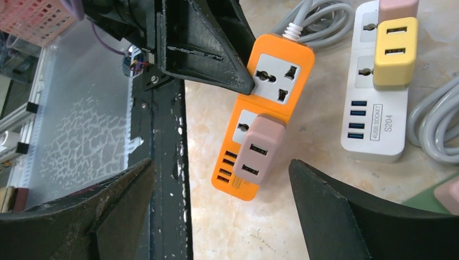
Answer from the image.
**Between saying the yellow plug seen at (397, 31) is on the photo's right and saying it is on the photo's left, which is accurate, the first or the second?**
the first

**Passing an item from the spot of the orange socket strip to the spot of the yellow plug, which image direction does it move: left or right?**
right

